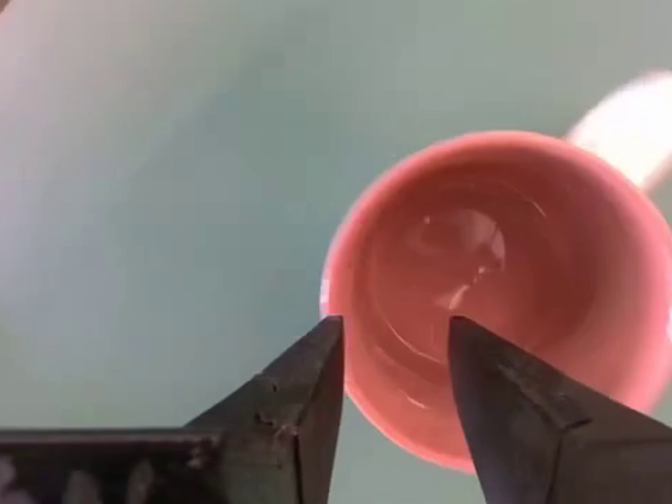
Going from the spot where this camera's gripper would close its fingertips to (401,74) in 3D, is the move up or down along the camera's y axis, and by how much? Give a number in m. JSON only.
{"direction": "up", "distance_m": 0.099}

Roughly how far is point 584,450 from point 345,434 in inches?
7.20

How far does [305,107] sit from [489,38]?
0.086m

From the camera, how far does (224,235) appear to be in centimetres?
22.4

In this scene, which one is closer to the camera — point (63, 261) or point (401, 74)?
point (401, 74)

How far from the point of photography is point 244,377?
22.9cm

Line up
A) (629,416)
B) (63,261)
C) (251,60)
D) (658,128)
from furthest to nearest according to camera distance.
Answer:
(63,261), (251,60), (658,128), (629,416)

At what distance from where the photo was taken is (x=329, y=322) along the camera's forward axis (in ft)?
0.330

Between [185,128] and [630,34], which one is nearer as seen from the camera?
[630,34]

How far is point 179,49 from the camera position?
22.0 cm

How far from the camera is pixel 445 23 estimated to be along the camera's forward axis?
0.644 feet

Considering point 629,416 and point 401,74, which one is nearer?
point 629,416

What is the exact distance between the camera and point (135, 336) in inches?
9.36

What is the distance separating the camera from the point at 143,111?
0.226 metres

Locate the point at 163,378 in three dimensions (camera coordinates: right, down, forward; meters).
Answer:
(-0.089, 0.066, 0.237)

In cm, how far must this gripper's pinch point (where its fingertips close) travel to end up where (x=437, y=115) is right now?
12.6

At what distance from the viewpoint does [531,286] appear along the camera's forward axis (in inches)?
6.90

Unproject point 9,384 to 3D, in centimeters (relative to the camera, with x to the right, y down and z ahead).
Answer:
(-18.0, 7.3, 25.5)

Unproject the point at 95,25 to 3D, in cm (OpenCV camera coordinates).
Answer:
(-11.8, -11.1, 22.7)

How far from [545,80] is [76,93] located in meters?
0.224

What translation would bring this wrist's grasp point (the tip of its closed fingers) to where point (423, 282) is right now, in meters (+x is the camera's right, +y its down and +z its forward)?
(0.021, -0.008, 0.077)

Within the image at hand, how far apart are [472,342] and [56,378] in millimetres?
245

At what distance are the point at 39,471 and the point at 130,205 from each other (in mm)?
215

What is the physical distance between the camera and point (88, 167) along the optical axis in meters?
0.234

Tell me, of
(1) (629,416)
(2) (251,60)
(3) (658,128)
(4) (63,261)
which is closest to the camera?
(1) (629,416)

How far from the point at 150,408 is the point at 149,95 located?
0.159 m

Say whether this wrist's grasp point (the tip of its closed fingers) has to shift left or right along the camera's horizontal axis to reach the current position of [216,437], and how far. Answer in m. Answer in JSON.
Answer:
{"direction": "left", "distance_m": 0.024}
